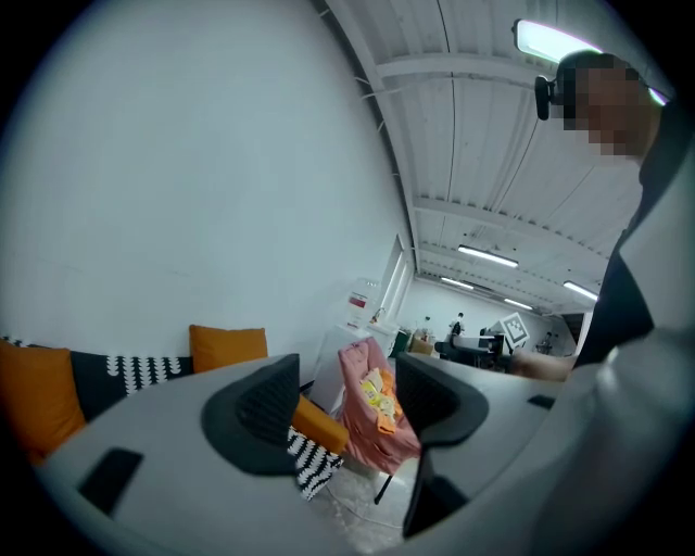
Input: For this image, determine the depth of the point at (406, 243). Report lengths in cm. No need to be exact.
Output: about 356 cm
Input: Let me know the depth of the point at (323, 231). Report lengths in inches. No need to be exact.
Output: about 43 in
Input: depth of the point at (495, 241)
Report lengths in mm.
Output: about 2400 mm
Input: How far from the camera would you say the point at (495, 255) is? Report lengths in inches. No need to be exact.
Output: about 90 in
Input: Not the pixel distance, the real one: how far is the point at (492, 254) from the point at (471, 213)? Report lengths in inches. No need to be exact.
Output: about 39 in
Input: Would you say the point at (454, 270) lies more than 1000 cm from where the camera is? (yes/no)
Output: no
